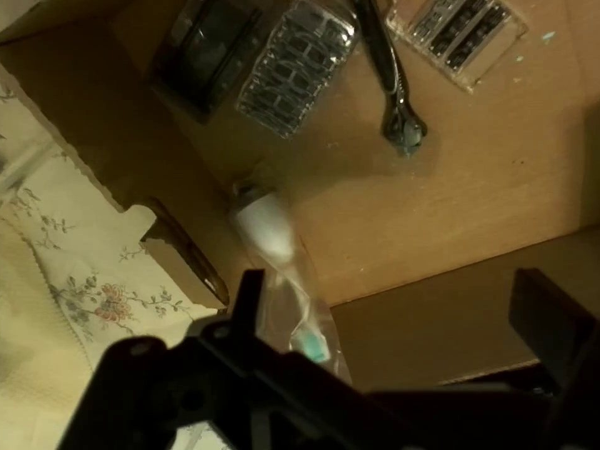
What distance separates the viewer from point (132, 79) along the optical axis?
30.2 cm

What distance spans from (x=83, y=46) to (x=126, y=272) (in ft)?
0.67

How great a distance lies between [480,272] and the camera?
34.0 centimetres

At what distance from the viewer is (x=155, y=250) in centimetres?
26.6

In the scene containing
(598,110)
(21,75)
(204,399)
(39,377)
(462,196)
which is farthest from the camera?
(39,377)

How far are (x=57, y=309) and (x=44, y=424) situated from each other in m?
0.15

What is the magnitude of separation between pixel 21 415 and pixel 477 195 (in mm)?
497

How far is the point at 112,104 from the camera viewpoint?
274 mm

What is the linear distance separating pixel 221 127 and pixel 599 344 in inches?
10.67

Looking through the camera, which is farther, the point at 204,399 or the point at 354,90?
the point at 354,90

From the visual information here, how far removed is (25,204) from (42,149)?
61mm

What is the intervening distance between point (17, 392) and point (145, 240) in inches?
12.70

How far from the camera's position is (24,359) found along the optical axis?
0.46 metres

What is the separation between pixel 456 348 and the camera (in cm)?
29.8

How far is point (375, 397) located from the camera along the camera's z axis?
101mm

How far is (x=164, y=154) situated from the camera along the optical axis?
30.1cm

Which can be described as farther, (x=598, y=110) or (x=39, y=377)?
(x=39, y=377)

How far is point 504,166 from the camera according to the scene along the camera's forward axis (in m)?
0.31

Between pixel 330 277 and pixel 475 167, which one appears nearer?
pixel 475 167

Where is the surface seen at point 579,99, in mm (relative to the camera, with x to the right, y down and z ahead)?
(170, -76, 278)

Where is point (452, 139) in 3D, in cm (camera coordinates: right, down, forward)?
(10.1, -5.7, 30.3)

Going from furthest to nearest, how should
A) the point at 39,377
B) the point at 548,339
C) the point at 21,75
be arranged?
the point at 39,377
the point at 21,75
the point at 548,339

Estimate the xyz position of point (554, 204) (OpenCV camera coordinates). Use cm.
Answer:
(17.6, -1.4, 31.6)
